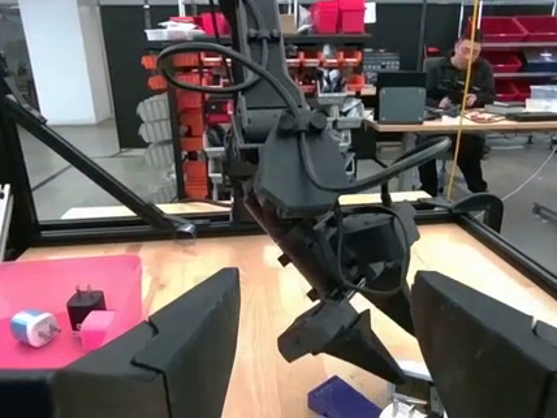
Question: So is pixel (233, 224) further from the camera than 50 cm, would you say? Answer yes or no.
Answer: yes

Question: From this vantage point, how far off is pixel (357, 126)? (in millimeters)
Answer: Pixel (357, 126) sits about 2192 mm away.

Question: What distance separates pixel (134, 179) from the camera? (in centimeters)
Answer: Around 331.6 cm.

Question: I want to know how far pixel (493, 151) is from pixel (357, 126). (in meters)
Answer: About 2.772 m, straight-line.

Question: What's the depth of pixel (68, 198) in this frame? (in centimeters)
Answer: 318.8 cm, roughly.

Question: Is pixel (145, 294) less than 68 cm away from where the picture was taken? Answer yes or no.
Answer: yes

